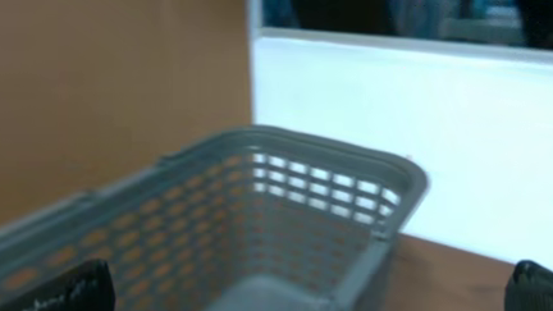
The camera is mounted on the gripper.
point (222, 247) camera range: 634 mm
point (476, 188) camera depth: 723 mm
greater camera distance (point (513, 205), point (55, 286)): point (513, 205)
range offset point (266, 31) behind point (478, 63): 209 mm
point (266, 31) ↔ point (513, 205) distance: 578 mm
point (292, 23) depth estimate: 830 mm
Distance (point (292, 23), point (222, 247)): 463 mm
